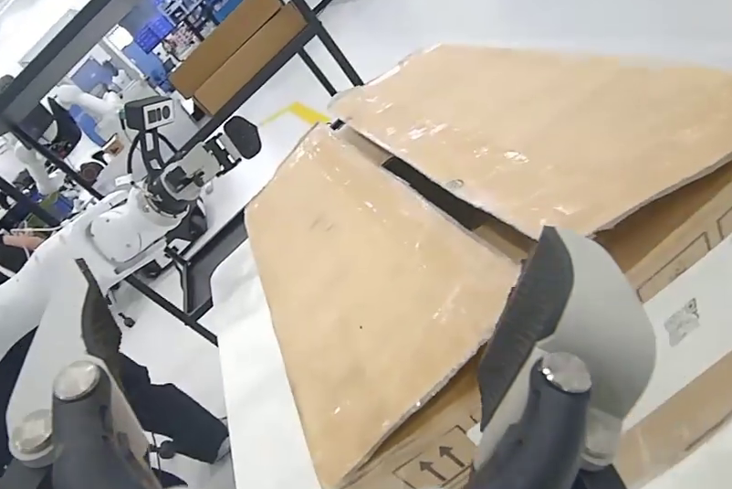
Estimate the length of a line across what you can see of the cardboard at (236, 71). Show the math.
Physical span ~ 30.7 cm
Edges: (201, 106), (299, 11)
Span in the image = sqrt((299 - 201)**2 + (106 - 11)**2) = 136 px
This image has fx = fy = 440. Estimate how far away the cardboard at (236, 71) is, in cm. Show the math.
Depth = focal length * physical span / span in the image = 440 * 30.7 / 136 = 99.3 cm
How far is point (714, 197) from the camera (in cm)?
15.4
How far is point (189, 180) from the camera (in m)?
0.574
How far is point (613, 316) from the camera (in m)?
0.074
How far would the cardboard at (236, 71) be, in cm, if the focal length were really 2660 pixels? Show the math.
Depth = focal length * physical span / span in the image = 2660 * 30.7 / 136 = 600.5 cm
